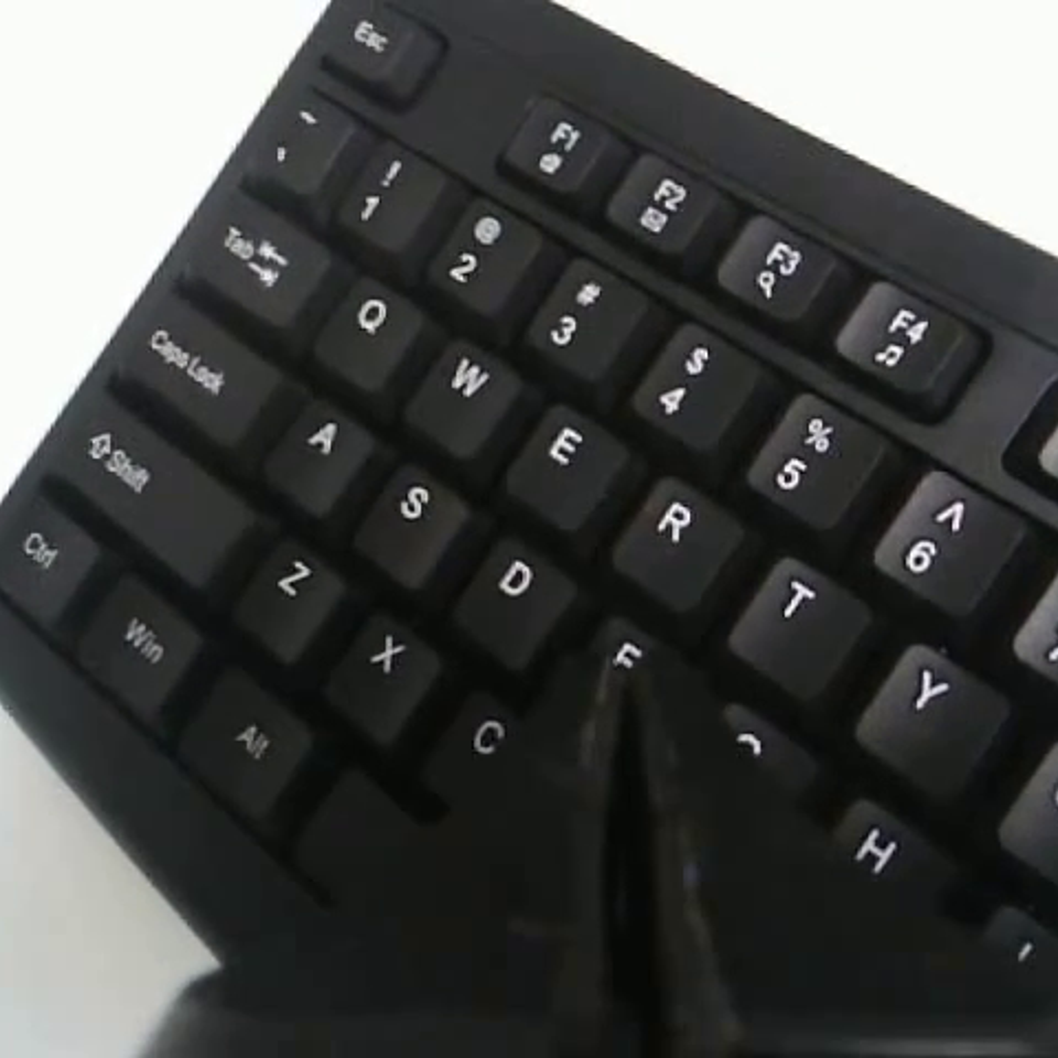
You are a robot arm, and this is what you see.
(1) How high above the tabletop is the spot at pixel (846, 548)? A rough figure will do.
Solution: 19 millimeters
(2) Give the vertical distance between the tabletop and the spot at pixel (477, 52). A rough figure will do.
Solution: 18 millimeters
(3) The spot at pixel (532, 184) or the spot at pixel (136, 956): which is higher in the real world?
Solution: the spot at pixel (532, 184)
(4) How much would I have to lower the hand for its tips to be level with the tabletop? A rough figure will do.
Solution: 40 millimeters
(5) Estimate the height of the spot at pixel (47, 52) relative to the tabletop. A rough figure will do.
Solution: 0 millimeters
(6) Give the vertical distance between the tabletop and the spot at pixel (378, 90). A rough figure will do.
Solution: 19 millimeters
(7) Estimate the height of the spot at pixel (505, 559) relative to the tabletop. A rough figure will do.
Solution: 20 millimeters
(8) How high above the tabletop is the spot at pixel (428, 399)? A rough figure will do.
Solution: 20 millimeters
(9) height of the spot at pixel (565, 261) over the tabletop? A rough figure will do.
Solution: 19 millimeters
